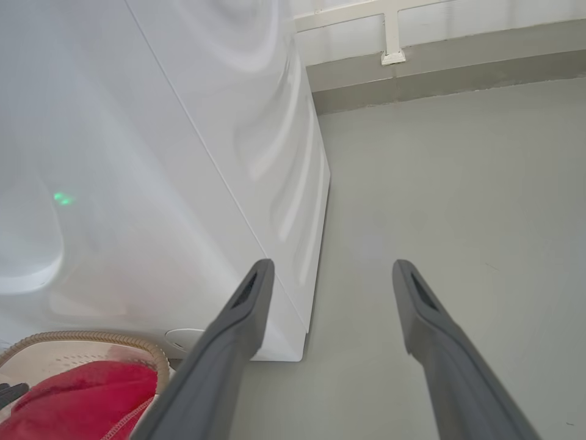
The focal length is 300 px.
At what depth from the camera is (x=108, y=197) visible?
0.20 metres

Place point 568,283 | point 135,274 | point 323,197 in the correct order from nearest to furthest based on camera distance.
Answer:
point 135,274
point 568,283
point 323,197

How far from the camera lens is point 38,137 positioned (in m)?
0.17

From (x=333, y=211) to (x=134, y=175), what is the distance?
448mm

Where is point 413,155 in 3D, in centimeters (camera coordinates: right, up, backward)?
(26.6, 14.3, -63.8)

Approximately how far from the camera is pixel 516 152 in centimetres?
55.7

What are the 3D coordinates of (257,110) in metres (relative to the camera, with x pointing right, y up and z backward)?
(-0.034, 0.105, -0.293)

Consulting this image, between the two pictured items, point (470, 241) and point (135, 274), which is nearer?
point (135, 274)

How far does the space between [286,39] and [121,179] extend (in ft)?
1.08

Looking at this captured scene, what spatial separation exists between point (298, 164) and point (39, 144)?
29.0cm

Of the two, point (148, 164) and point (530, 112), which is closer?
point (148, 164)

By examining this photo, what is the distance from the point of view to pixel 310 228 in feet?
1.51

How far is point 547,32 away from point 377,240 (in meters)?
0.80

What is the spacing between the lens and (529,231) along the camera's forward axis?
0.44m

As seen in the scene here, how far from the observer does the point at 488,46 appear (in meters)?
0.76

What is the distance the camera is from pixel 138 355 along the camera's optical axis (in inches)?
14.11

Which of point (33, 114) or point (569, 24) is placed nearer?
point (33, 114)

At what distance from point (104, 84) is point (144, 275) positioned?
0.558 feet

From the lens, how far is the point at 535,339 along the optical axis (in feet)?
1.11

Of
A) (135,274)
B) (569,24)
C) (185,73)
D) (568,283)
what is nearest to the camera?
(185,73)

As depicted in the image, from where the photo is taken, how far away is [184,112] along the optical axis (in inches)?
7.35

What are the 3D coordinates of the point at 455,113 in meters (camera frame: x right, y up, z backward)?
(0.400, 0.263, -0.698)

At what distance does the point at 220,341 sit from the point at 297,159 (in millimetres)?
363
